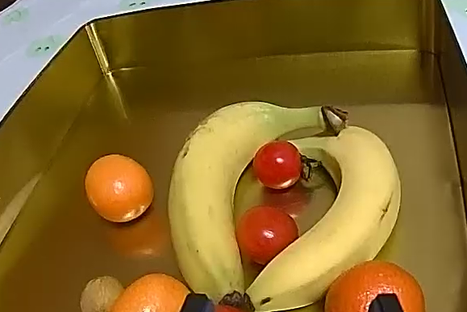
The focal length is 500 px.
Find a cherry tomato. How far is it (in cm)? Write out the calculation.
Location: (262, 231)
Edge pixels: (241, 249), (285, 213)
Span in pixels = √((285 - 241)² + (249 - 213)²) = 57 px
Physical span ≈ 2.7 cm
Depth = focal length · physical span / span in pixels = 500 · 2.7 / 57 = 23.7 cm
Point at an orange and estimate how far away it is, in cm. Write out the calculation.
Location: (119, 187)
Edge pixels: (118, 154), (118, 222)
Span in pixels = 222 - 154 = 68 px
Physical span ≈ 3.6 cm
Depth = focal length · physical span / span in pixels = 500 · 3.6 / 68 = 26.5 cm
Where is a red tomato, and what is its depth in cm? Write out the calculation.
Location: (276, 162)
Edge pixels: (252, 165), (302, 165)
Span in pixels = 302 - 252 = 50 px
Physical span ≈ 2.7 cm
Depth = focal length · physical span / span in pixels = 500 · 2.7 / 50 = 27.0 cm
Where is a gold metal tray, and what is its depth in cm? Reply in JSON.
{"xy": [16, 242], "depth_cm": 27.2}
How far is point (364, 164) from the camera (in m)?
0.245
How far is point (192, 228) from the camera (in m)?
0.222
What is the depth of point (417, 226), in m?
0.243
